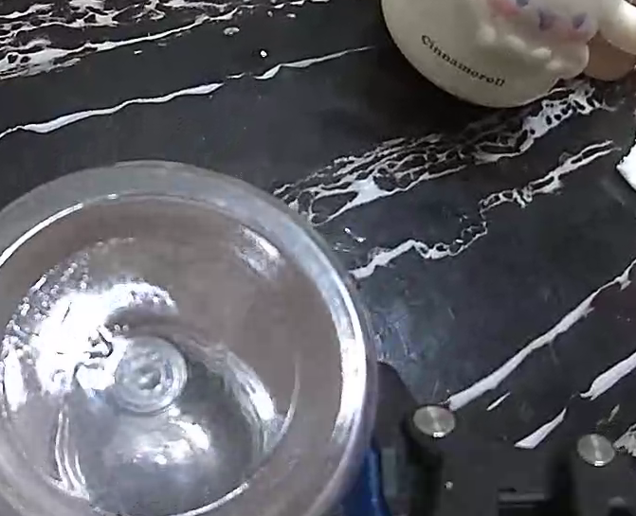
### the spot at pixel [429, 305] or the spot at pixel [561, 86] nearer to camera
spot at pixel [429, 305]

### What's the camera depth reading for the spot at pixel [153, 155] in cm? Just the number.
21.8

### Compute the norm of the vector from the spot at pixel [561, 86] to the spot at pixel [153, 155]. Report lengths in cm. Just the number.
22.2

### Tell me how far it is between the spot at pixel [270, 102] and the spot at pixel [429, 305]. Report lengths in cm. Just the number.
10.7

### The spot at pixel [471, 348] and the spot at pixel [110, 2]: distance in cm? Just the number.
22.3

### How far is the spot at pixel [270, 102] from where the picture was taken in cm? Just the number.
24.2

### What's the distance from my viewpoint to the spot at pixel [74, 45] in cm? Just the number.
23.0

